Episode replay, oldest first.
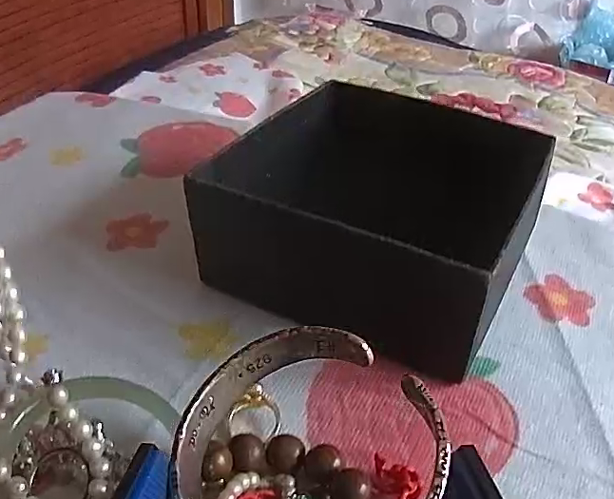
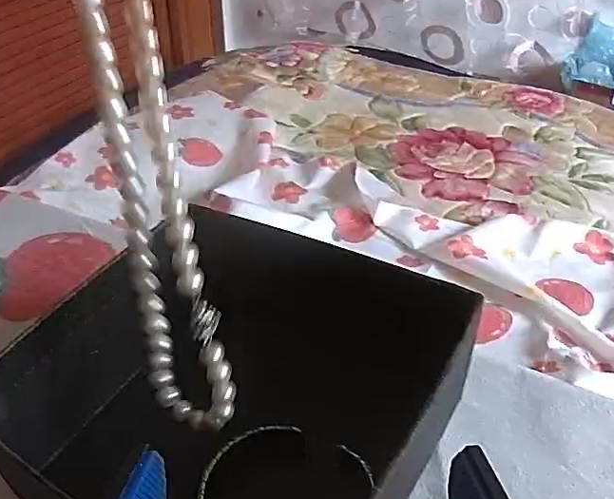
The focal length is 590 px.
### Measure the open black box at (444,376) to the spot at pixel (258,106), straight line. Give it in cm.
I get 100.8 centimeters.

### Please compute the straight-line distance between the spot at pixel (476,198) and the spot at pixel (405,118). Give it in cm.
31.4 centimeters or so.

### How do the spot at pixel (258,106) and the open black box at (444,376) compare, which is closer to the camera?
The nearer one is the open black box at (444,376).

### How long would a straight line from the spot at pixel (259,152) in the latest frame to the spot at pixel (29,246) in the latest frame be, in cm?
Estimated: 63.0 centimeters.

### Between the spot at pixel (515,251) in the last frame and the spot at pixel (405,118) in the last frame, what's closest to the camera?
The spot at pixel (515,251) in the last frame sits closer.

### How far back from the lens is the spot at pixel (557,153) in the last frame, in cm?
I'd estimate 101.7 centimeters.

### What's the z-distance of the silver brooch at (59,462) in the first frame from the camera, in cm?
Close to 18.2 centimeters.

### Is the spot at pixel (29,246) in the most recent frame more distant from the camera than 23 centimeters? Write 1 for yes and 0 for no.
1

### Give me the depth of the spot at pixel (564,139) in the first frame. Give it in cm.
Approximately 103.4 centimeters.

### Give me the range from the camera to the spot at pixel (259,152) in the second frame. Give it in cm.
Estimated at 93.2 centimeters.

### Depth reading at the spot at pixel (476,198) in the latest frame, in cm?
It's roughly 88.9 centimeters from the lens.

